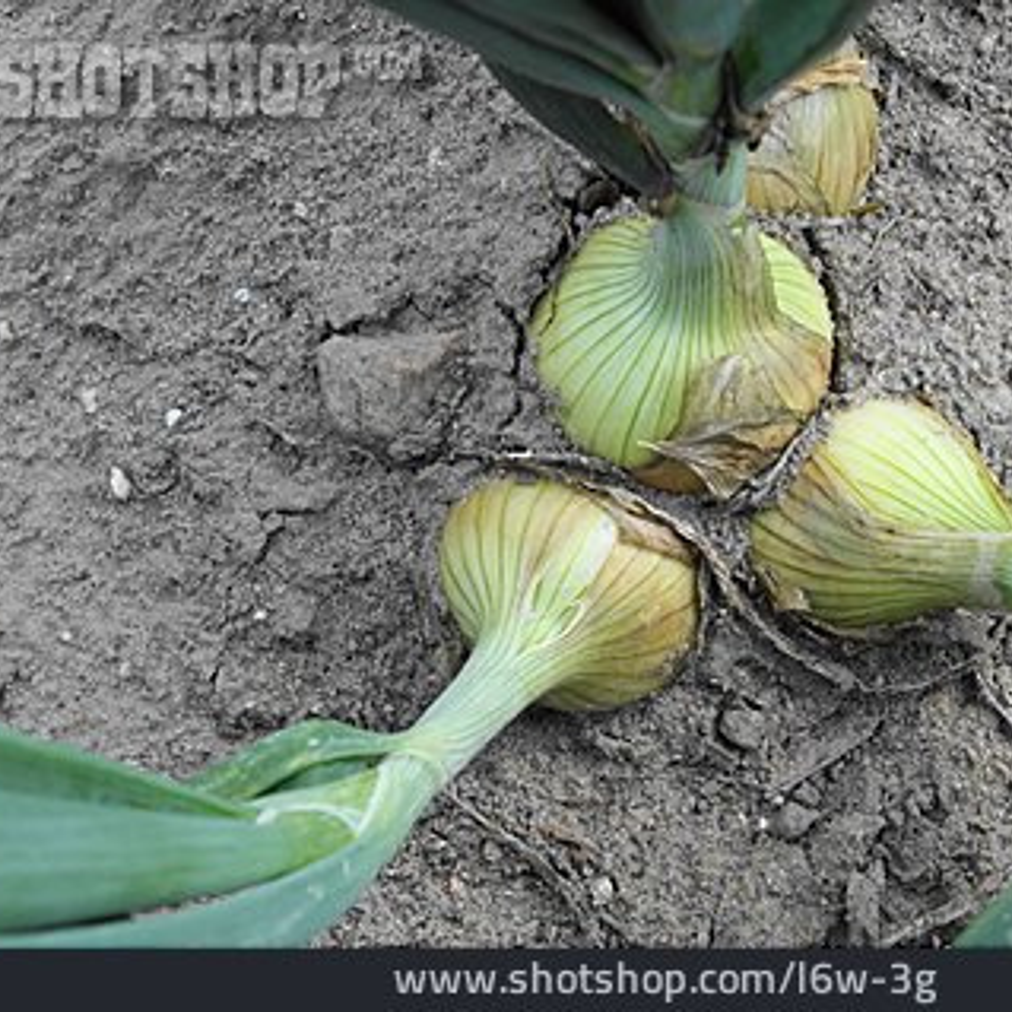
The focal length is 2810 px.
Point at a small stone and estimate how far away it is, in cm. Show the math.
Position in the image: (382, 382)
Edges: (325, 404), (455, 344)
Size in pixels = √((455 - 325)² + (404 - 344)²) = 143 px
Real size ≈ 4.2 cm
Depth = focal length · real size / size in pixels = 2810 · 4.2 / 143 = 82.5 cm
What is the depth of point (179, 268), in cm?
85.3
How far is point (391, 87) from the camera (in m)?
0.867
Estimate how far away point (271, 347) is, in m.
0.841
